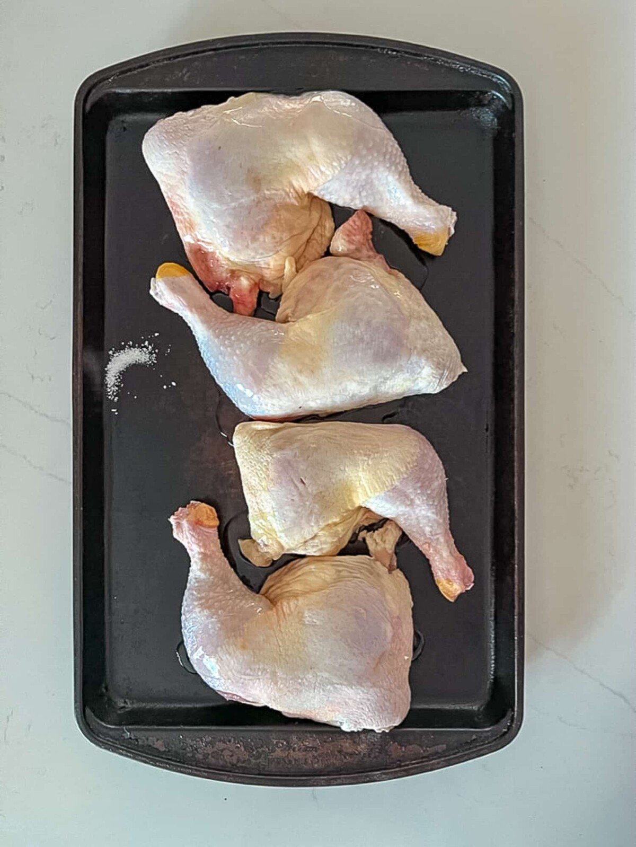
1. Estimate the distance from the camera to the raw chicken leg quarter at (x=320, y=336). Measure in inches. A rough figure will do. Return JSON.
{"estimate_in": 24}
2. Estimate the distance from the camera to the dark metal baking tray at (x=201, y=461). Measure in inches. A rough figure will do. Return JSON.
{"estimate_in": 26}
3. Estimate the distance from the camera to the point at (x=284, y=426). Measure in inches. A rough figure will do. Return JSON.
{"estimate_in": 24}
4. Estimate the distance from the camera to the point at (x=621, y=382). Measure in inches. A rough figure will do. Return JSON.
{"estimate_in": 27}
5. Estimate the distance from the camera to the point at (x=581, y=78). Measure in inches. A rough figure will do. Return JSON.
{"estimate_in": 27}
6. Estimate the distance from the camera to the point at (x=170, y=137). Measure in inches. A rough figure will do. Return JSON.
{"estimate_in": 24}
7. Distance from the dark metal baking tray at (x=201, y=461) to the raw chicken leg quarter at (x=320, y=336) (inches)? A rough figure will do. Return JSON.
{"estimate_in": 4}
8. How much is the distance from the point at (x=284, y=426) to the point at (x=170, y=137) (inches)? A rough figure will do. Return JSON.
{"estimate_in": 7}
